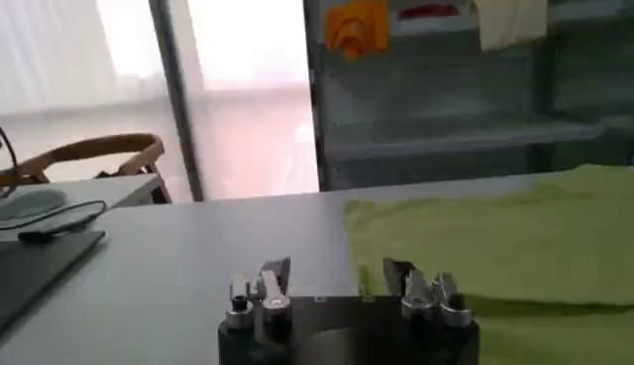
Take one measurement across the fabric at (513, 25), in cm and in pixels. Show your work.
Real size ≈ 19.4 cm
Endpoints: (479, 25), (546, 25)
Size in pixels = 546 - 479 = 67 px
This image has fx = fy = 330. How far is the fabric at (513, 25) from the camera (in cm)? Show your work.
Depth = focal length * real size / size in pixels = 330 * 19.4 / 67 = 95.6 cm
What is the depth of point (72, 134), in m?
1.721
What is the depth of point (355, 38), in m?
0.946
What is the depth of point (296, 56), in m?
1.517
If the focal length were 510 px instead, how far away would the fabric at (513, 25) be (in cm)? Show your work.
Depth = focal length * real size / size in pixels = 510 * 19.4 / 67 = 147.7 cm
